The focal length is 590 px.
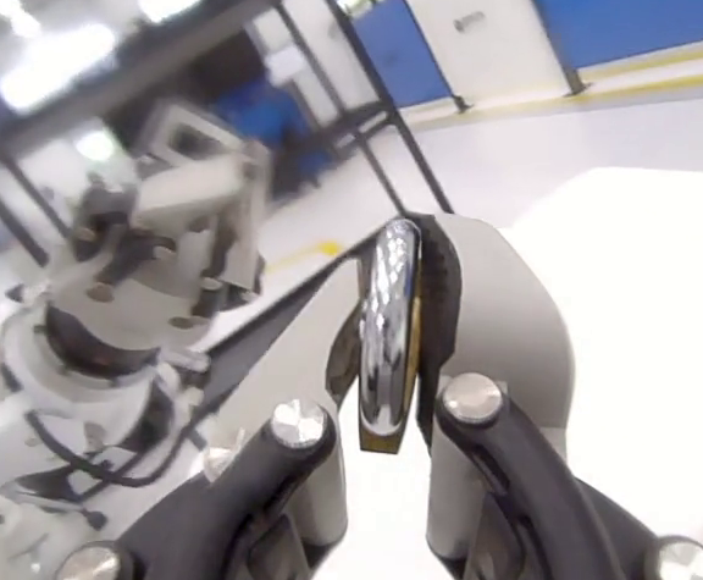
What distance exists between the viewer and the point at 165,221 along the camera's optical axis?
25.8cm

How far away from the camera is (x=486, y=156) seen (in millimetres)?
3167

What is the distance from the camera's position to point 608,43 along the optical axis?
8.899 feet

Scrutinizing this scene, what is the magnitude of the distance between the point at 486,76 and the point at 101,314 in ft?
12.463

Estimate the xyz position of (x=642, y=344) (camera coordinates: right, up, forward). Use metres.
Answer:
(0.206, -0.039, 0.396)

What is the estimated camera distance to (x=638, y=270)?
0.471 metres

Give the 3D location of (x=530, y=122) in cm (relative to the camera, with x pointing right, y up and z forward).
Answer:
(101.2, 94.1, 318.7)

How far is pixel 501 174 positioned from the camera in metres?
2.823

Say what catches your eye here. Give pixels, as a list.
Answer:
- lock (383, 353)

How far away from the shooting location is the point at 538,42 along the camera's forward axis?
3092 mm

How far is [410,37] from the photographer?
13.667ft

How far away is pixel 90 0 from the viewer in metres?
5.083
